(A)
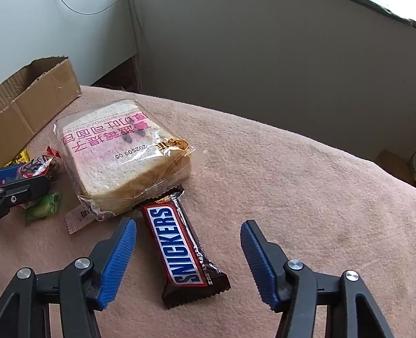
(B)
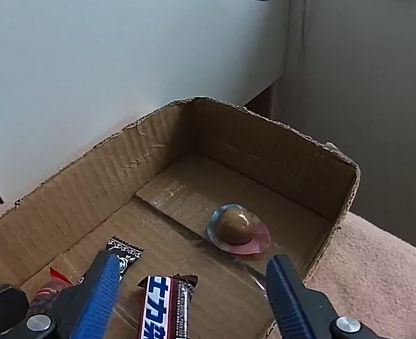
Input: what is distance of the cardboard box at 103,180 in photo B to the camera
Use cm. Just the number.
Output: 25.1
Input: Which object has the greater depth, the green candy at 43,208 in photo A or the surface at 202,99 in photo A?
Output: surface at 202,99 in photo A
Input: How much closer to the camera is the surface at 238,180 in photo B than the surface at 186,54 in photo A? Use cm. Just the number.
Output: 33.1
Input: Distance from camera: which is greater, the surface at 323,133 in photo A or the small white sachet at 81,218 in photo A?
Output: surface at 323,133 in photo A
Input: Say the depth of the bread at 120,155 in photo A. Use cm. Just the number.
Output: 13.5
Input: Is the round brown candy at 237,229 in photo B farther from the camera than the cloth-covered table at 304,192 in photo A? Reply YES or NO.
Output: YES
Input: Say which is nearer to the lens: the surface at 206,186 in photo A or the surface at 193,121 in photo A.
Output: surface at 206,186 in photo A
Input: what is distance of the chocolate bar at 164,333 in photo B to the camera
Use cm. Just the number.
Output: 17.2
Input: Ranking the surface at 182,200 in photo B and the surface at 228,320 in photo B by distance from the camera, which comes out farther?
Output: surface at 182,200 in photo B
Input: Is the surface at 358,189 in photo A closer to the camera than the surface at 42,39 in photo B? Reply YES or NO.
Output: YES
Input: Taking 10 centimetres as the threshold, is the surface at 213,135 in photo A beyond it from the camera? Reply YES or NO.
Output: YES
